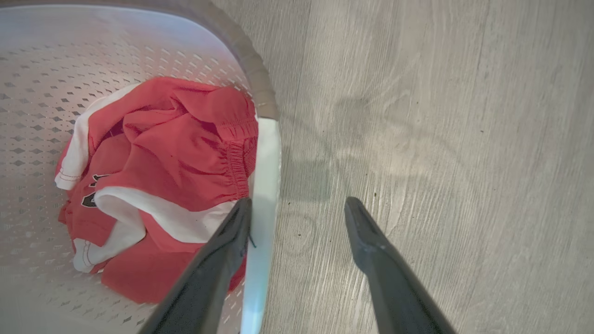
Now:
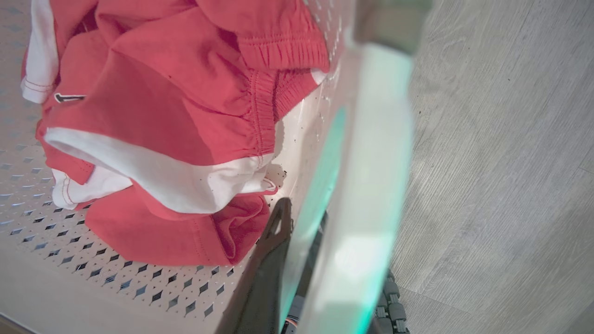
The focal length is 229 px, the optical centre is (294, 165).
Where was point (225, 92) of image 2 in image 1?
moved
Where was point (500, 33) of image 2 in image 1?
[453, 75]
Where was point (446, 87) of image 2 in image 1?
[402, 157]
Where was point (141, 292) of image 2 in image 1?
out of view
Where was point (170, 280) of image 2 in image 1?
out of view
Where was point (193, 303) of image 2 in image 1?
out of view
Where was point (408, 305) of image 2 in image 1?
out of view
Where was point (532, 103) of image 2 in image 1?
[521, 155]
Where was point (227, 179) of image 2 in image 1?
moved
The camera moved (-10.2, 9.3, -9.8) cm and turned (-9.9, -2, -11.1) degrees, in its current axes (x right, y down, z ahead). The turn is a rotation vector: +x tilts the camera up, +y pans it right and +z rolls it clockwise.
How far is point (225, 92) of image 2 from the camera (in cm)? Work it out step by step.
Same point in image 1: it moved, so can't triangulate
Estimated depth ≈ 13.8 cm
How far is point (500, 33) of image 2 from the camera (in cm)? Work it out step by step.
Same point in image 1: (453, 75)
Lens distortion: too large to triangulate
Estimated depth ≈ 31.8 cm
